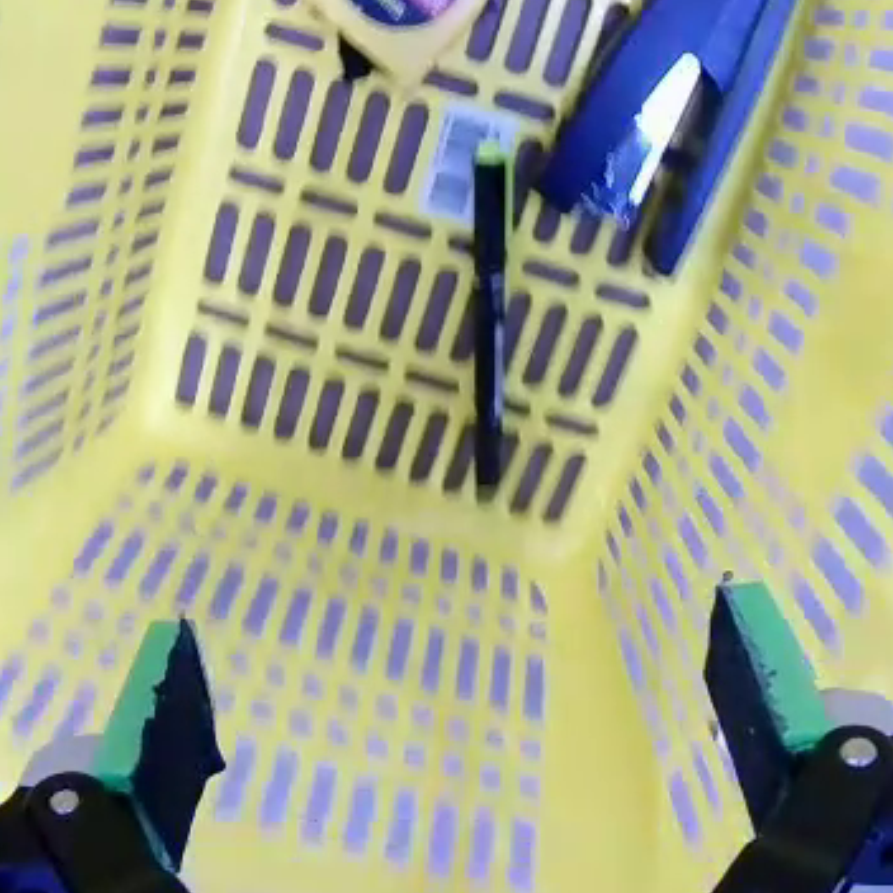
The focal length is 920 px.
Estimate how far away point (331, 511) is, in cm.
34.9
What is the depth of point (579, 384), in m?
0.337
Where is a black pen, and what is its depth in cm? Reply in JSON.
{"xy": [490, 171], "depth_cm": 30.1}
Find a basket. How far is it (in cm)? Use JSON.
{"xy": [102, 333], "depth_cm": 30.3}
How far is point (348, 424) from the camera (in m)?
0.352
